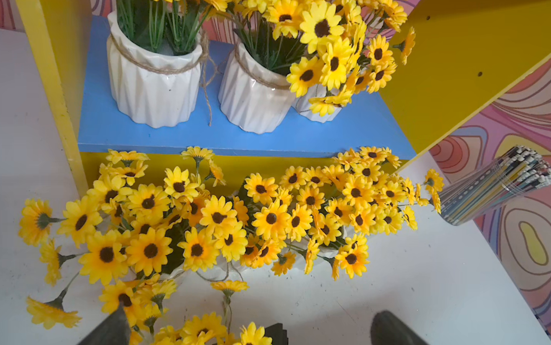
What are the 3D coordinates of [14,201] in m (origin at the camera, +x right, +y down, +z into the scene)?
(-0.327, 0.034, 0.287)

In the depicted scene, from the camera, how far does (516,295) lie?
2.007 ft

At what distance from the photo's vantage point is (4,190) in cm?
28.9

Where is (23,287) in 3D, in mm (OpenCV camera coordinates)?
(-278, 119, 252)

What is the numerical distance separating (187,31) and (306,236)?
254 millimetres

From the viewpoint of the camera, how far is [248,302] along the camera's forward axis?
0.351 m

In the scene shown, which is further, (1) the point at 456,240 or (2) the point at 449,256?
(1) the point at 456,240

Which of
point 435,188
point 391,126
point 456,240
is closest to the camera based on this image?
point 435,188

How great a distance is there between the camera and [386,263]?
50.1 centimetres

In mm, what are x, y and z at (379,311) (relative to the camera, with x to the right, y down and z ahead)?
(168, 214, 439)

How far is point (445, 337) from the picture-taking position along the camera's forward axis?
47.0 centimetres

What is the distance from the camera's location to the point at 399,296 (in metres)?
0.472

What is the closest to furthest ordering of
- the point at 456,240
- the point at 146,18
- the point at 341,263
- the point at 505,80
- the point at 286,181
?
1. the point at 146,18
2. the point at 341,263
3. the point at 286,181
4. the point at 505,80
5. the point at 456,240

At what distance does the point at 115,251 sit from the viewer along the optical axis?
183 mm

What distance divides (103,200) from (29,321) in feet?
0.563

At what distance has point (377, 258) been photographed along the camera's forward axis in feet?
1.629

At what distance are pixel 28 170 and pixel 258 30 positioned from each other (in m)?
0.345

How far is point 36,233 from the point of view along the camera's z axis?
0.184m

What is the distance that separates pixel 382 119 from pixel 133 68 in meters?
0.410

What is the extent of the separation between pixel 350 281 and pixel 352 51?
346mm

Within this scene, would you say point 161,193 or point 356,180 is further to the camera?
point 356,180

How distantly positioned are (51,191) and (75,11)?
0.720 feet
